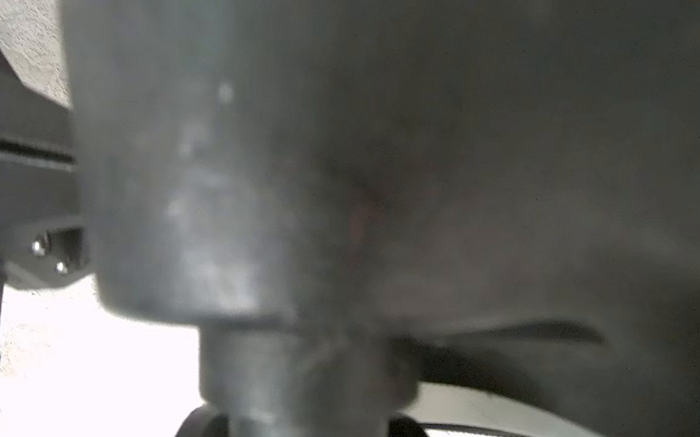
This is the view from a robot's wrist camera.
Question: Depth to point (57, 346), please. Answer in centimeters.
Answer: 24.8 centimeters

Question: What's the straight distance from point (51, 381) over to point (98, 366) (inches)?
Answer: 1.5 inches

